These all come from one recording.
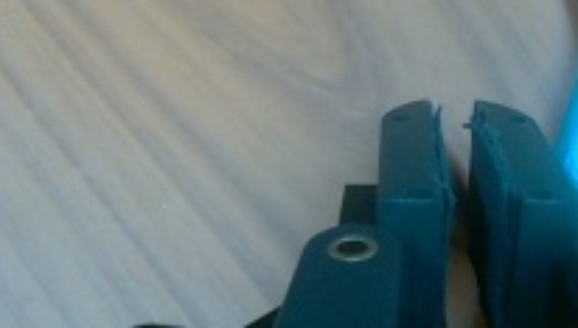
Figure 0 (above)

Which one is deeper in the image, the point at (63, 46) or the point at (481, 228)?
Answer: The point at (63, 46)
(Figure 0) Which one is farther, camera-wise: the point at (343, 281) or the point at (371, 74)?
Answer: The point at (371, 74)
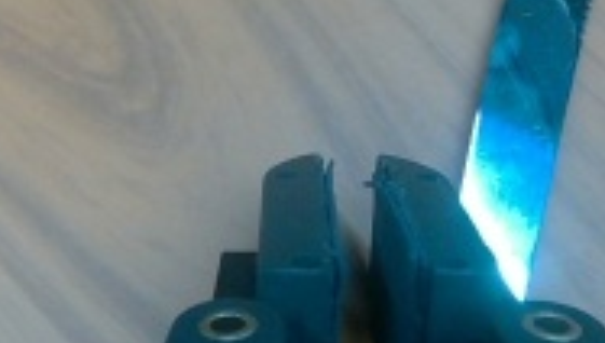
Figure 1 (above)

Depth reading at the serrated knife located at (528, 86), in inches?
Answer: 4.9 inches
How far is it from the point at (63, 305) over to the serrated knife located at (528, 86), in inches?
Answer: 3.4 inches
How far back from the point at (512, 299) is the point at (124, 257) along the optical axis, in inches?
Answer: 1.3 inches
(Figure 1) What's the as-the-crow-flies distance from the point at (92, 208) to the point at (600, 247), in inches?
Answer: 3.2 inches
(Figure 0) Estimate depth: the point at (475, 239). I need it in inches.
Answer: 3.5 inches
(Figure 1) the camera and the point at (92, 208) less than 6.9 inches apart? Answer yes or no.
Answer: Yes
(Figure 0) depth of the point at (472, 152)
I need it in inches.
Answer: 3.6 inches
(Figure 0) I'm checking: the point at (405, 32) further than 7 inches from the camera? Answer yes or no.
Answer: No
